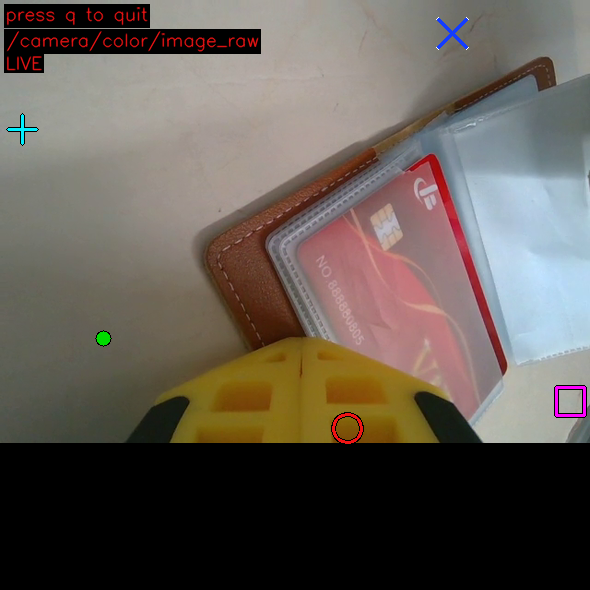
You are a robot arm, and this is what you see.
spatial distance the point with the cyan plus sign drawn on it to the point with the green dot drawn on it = 4.0 cm.
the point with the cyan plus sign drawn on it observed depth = 6.0 cm.
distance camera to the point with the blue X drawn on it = 12.5 cm.
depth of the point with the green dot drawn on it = 6.8 cm.
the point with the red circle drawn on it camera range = 5.9 cm.
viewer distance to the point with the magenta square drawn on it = 19.9 cm.
